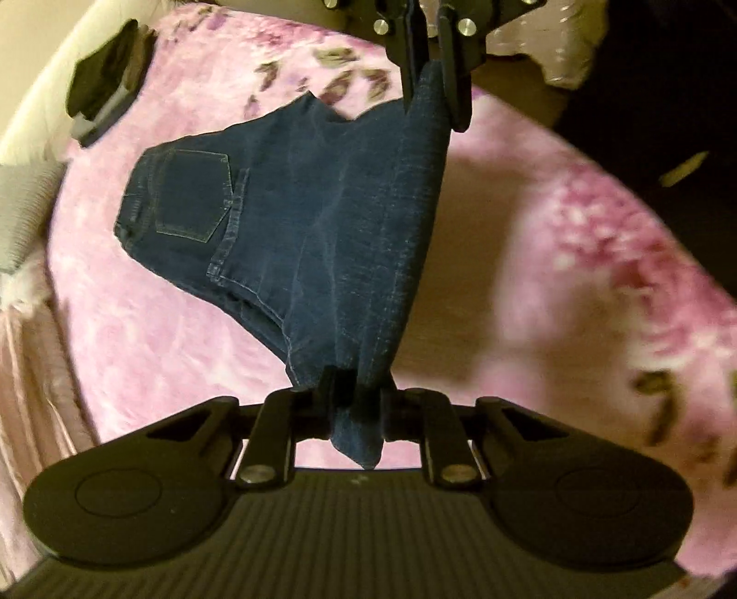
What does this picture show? Two black grippers are holding a pair of dark blue jeans above a pink floral blanket, with a small folded stack of dark fabric nearby.
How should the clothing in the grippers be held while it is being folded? Firmly by the edges, keeping the fabric taut
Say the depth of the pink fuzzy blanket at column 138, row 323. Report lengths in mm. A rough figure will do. about 445 millimeters
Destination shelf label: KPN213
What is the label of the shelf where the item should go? The destination shelf label is KPN213.
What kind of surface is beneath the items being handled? A pink floral blanket
